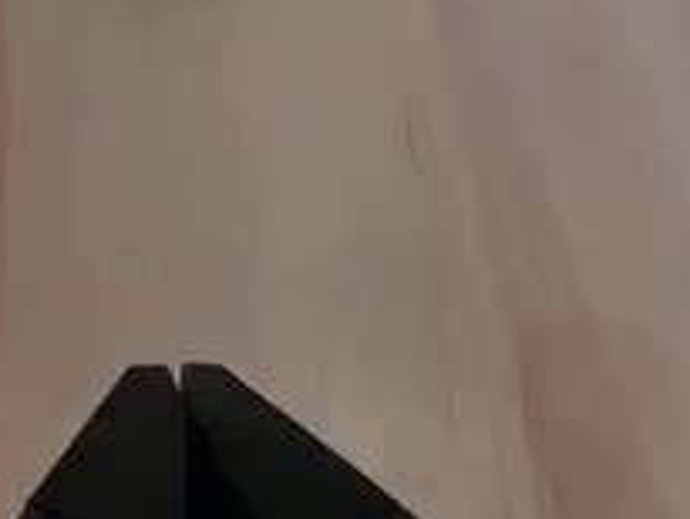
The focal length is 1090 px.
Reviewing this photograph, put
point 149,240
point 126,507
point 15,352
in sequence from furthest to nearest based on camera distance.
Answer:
point 149,240, point 15,352, point 126,507

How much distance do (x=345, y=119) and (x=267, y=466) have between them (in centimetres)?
19.6

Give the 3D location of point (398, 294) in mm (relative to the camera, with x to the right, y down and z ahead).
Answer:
(11, 8, 248)

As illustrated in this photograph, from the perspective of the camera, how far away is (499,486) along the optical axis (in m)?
0.228

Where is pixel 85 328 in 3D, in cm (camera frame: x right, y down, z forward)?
(-5.5, 1.5, 23.0)

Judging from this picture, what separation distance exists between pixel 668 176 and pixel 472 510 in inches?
3.87

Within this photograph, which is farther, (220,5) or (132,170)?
(220,5)

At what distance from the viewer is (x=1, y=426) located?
215mm

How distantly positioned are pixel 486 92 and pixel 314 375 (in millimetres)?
91

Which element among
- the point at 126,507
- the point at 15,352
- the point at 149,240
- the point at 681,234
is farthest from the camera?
the point at 681,234

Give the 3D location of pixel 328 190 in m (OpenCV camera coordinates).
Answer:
(-0.005, -0.016, 0.259)

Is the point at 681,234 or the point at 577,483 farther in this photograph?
the point at 681,234

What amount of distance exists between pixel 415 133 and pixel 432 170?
0.036 ft

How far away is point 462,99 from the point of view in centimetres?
28.1

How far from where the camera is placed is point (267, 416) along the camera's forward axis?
0.305 feet

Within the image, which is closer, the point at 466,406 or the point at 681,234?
the point at 466,406

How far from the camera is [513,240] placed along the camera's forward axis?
0.855 ft

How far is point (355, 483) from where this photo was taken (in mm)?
81

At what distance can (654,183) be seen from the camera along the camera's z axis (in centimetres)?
27.5

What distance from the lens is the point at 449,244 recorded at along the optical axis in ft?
0.844

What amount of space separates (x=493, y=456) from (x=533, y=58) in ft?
0.356

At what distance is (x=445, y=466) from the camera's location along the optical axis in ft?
0.751
